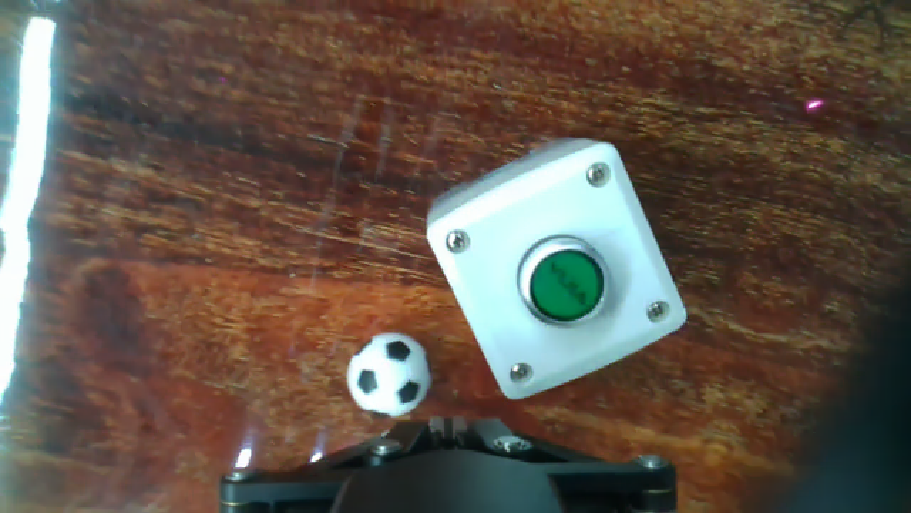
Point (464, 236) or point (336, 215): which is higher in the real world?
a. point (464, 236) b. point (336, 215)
a

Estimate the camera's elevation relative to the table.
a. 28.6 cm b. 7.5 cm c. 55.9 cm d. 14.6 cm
a

